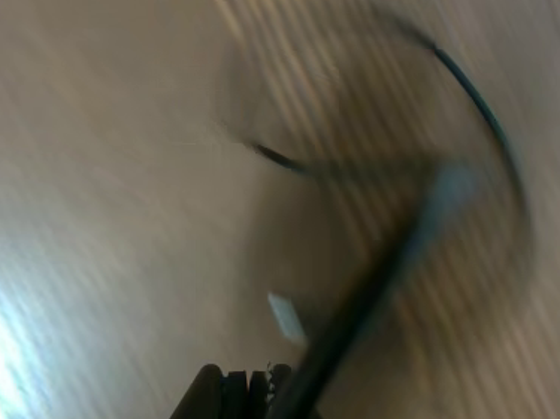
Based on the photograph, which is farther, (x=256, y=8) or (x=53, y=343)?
(x=256, y=8)

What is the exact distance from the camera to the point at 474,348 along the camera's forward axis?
0.29 metres

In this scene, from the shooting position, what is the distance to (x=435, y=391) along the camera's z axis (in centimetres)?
27.9

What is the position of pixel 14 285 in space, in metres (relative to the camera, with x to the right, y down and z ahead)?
(-0.125, 0.036, 0.218)

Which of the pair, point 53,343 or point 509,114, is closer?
point 53,343

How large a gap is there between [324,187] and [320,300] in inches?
2.42

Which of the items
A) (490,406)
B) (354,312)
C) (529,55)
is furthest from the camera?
(529,55)

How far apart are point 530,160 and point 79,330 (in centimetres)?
27.8

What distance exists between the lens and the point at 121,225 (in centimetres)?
23.4

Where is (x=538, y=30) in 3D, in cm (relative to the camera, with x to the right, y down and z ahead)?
(16.2, -11.3, 31.8)

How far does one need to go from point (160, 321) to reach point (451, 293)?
0.17m

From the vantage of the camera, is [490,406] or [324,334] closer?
[324,334]

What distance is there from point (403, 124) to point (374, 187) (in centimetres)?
4.1

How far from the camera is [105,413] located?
22.6 cm

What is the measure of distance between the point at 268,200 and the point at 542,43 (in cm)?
20.8

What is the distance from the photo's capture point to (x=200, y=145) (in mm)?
249

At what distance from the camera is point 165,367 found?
236 millimetres

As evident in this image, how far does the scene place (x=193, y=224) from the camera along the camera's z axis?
0.804 ft

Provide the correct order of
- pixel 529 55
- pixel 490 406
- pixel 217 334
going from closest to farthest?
pixel 217 334
pixel 490 406
pixel 529 55

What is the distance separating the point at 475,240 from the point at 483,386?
0.281 feet

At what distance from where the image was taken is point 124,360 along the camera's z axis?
0.755 ft

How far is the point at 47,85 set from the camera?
0.23 meters

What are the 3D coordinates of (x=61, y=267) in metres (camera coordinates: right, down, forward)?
(-0.105, 0.028, 0.225)
